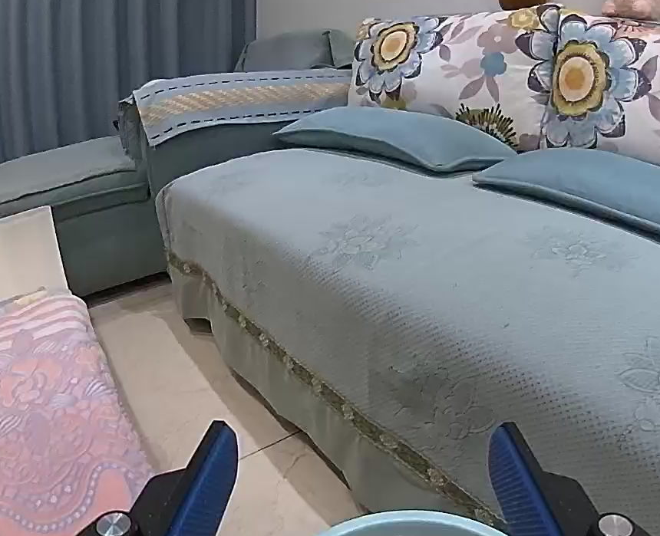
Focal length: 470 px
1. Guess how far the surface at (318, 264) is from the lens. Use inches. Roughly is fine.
25 inches
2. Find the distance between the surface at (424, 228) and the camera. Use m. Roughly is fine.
0.67 meters
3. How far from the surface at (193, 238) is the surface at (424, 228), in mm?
600 millimeters
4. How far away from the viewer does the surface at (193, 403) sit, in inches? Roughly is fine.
38 inches
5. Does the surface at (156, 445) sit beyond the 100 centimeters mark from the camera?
No
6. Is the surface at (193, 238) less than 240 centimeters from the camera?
Yes
